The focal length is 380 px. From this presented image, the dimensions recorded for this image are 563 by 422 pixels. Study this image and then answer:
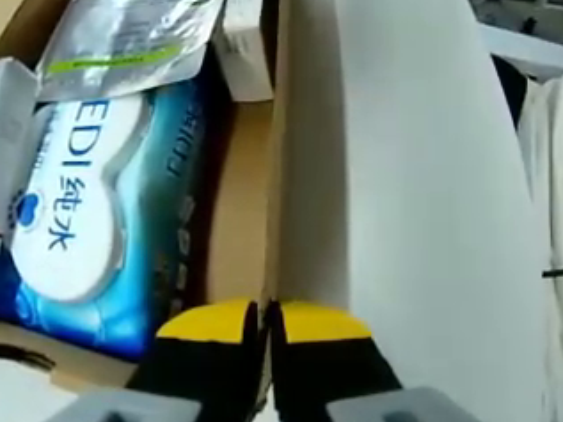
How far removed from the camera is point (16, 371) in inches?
6.92

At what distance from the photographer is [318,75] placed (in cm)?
23.5

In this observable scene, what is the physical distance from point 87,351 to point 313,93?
196 millimetres

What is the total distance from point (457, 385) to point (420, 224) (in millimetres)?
95

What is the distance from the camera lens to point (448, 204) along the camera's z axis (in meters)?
0.20

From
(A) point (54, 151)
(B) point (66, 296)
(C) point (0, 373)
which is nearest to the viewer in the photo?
(B) point (66, 296)

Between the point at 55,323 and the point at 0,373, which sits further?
the point at 0,373

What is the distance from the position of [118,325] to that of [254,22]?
5.94 inches

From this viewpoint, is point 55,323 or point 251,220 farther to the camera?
point 251,220

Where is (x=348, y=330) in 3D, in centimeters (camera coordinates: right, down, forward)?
(1.7, 3.1, 9.2)

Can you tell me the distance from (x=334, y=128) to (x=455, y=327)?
0.450ft

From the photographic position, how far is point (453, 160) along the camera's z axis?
8.35 inches

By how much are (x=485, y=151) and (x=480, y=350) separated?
0.399ft

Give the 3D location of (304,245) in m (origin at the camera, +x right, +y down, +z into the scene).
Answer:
(0.012, 0.019, 0.200)

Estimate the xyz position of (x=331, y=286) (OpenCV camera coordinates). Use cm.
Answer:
(2.6, 4.0, 19.2)

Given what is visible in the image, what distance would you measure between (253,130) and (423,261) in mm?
123

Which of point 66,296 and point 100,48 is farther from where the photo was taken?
point 100,48

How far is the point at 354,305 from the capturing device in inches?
7.44

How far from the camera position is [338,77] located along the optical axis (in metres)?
0.23

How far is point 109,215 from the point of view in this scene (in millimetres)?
139

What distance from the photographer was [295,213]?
0.674ft

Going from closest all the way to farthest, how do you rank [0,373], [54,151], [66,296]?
[66,296]
[54,151]
[0,373]

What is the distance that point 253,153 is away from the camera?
0.21 metres
